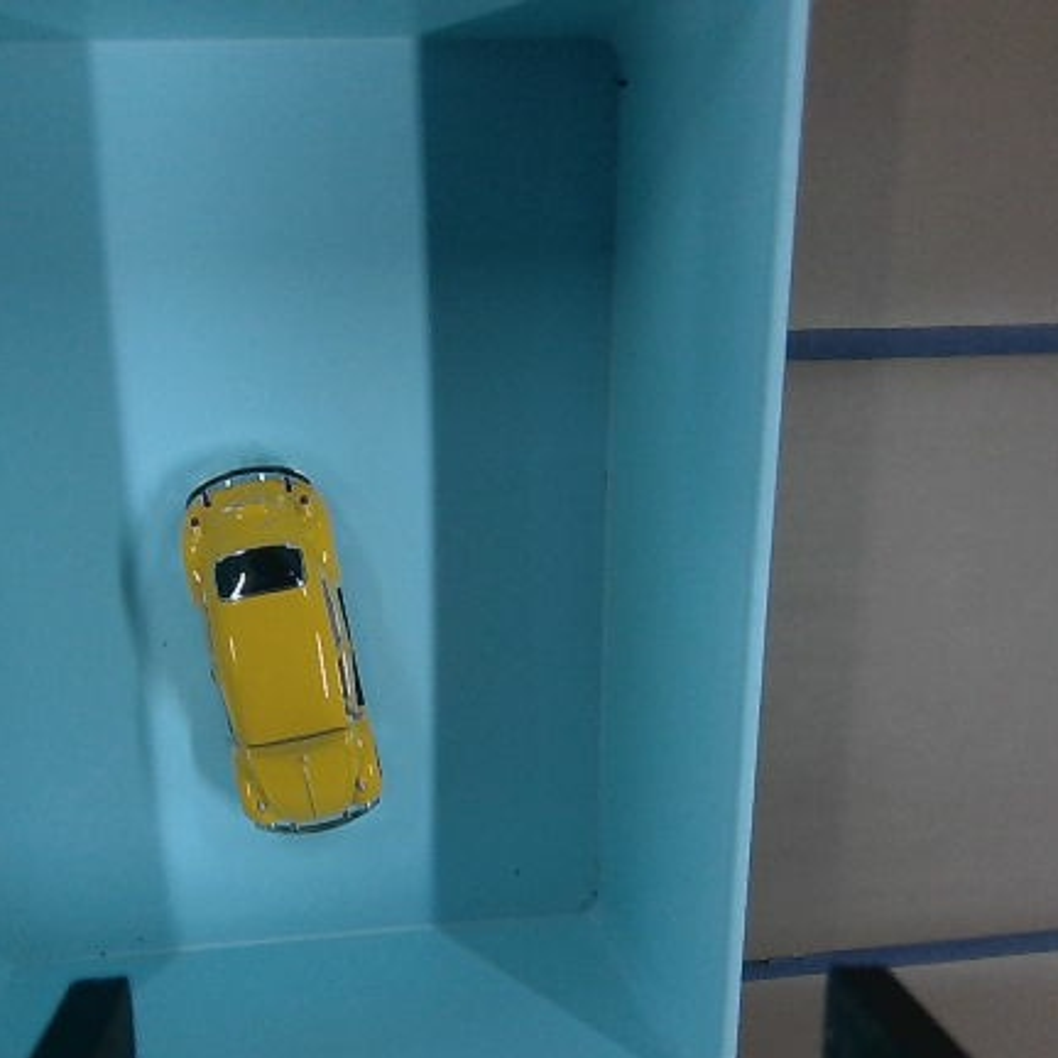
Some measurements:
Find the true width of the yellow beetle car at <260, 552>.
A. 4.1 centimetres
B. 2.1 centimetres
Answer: A
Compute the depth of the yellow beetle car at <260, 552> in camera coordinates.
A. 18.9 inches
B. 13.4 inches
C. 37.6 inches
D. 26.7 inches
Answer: B
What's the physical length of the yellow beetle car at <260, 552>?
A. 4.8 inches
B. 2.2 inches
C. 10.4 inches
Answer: A
